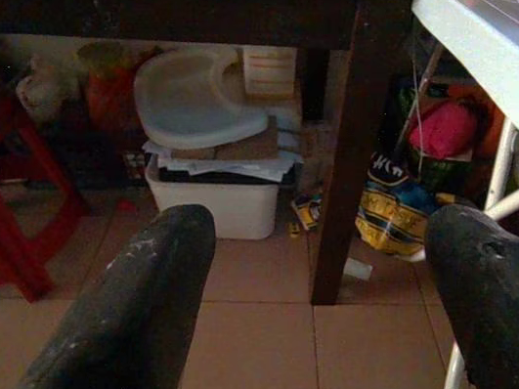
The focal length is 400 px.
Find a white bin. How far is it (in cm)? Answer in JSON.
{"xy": [243, 210], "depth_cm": 96.7}
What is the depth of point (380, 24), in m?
0.49
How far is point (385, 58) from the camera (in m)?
0.52
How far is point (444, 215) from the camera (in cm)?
10.0
